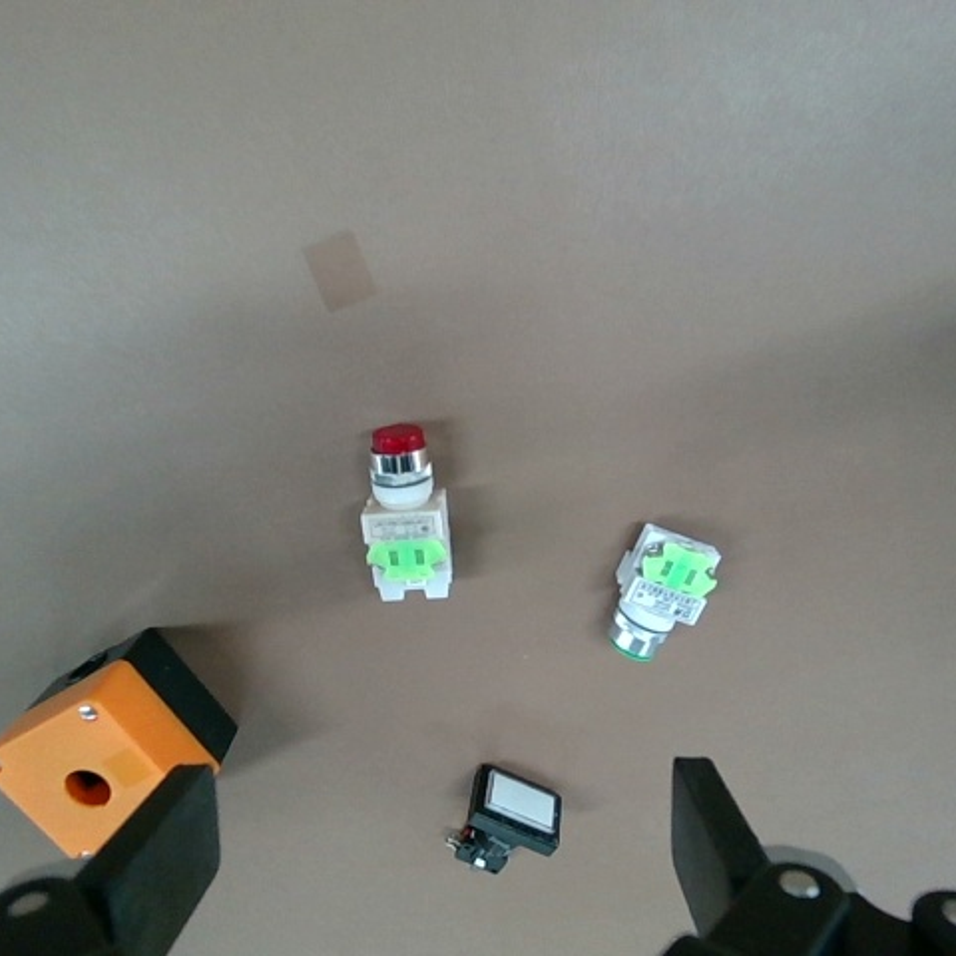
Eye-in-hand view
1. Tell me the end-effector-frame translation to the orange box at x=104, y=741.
6.6 inches to the left; 2.7 inches down; 7.0 inches forward.
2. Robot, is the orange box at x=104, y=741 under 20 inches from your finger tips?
Yes.
